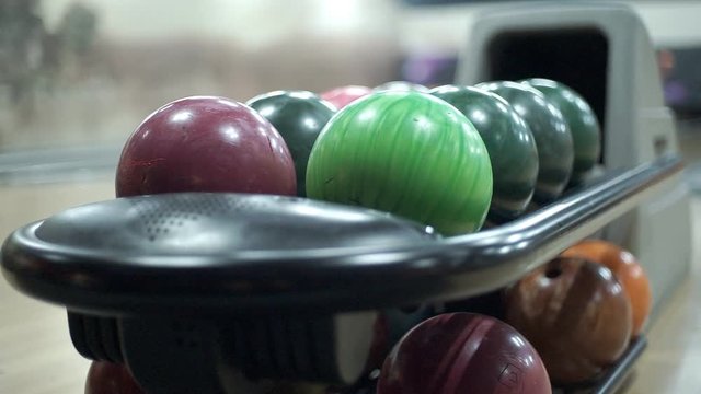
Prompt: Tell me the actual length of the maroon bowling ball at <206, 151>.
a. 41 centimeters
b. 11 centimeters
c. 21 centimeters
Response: c. 21 centimeters

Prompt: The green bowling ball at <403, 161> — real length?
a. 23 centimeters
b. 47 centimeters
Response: a. 23 centimeters

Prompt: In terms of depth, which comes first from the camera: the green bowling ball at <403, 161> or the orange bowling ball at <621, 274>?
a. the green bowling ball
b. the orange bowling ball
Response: a. the green bowling ball

